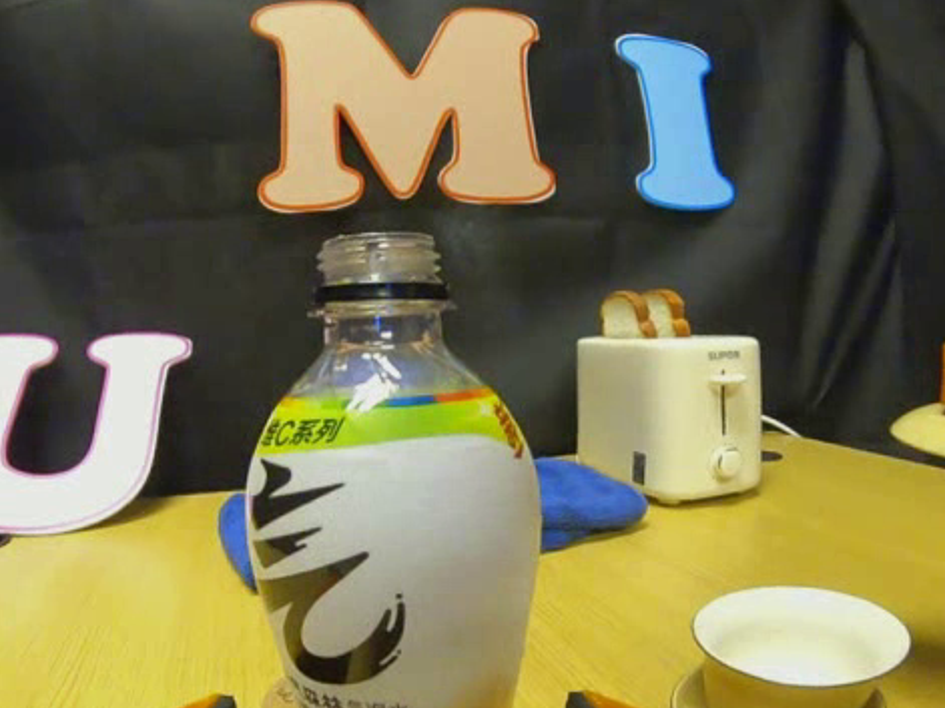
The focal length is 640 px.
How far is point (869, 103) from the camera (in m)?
0.676
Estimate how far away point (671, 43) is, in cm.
70.9
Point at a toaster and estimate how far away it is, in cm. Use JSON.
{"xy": [665, 384], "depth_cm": 51.4}
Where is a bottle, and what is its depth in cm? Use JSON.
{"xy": [396, 510], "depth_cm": 11.1}
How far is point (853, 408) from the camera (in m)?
0.771
